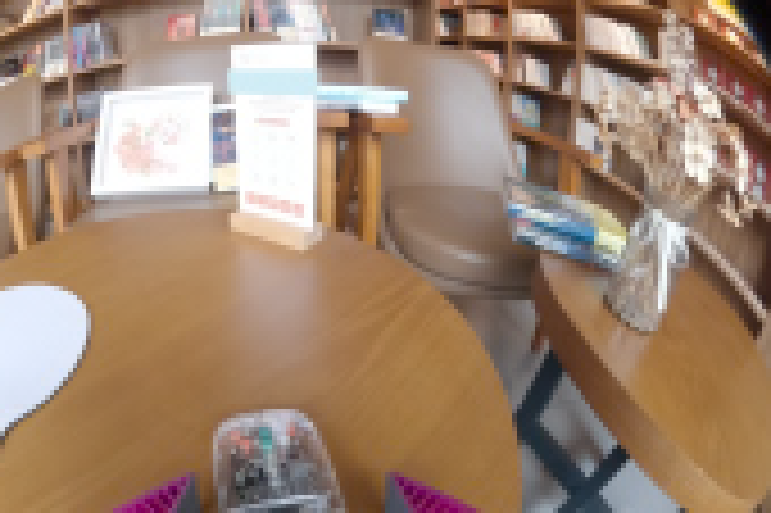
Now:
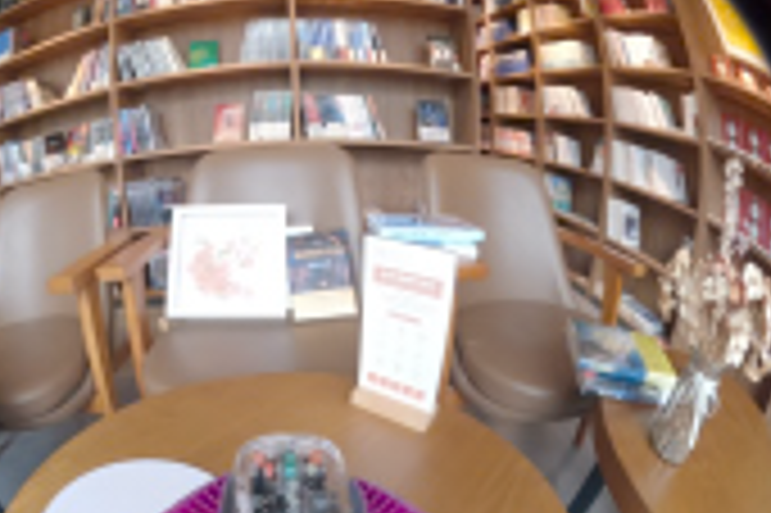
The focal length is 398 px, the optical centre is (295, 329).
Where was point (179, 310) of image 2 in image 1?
[103, 188]
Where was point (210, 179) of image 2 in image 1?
[142, 66]
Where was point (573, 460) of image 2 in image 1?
[531, 364]
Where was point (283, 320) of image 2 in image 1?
[205, 191]
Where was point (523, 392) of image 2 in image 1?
[456, 256]
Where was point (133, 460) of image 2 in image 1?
[7, 290]
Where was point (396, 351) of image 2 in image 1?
[271, 162]
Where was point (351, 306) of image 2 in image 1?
hidden
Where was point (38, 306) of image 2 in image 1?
out of view
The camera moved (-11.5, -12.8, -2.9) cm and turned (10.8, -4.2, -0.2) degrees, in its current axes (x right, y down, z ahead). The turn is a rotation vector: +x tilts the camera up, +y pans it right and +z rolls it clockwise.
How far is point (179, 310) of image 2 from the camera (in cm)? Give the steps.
Match in image 1: (103, 188)
Lens distortion: too large to triangulate
Depth by eye ≈ 95.7 cm
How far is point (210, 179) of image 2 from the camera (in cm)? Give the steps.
Match in image 1: (142, 66)
Lens distortion: too large to triangulate
Depth by eye ≈ 101.6 cm
